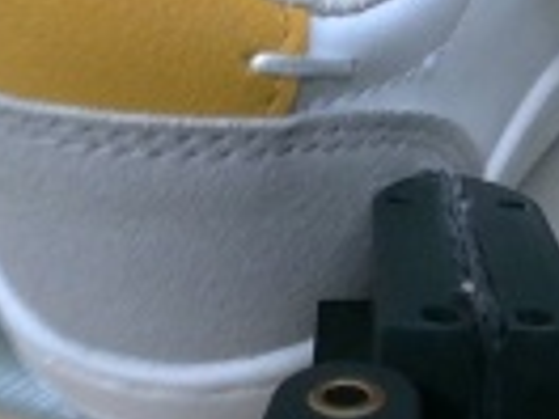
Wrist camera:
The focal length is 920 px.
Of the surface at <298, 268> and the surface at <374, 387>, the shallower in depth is the surface at <374, 387>.
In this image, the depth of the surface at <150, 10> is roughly 81 mm.
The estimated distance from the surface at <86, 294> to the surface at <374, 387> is 35 mm.
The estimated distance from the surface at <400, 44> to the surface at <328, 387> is 35 mm.
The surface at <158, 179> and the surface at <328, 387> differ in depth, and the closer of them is the surface at <328, 387>.
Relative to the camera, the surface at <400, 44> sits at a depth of 90 mm.
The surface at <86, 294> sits 95 mm from the camera.
